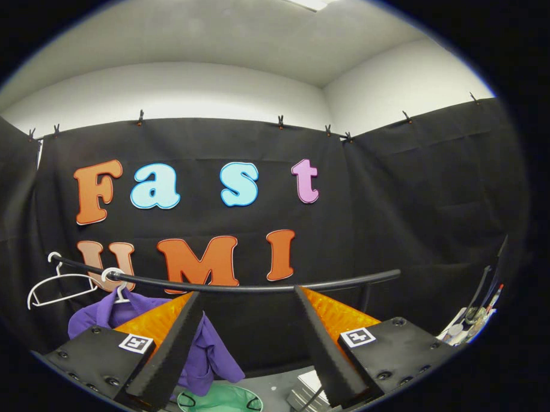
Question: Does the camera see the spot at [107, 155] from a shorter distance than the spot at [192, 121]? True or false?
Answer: true

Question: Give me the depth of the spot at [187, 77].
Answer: Close to 1574 mm.

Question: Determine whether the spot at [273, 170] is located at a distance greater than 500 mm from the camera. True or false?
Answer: true

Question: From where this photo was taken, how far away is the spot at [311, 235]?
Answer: It's about 1053 mm away.

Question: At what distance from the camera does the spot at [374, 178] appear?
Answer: It's about 1107 mm away.

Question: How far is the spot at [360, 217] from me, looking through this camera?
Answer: I'd estimate 1174 mm.

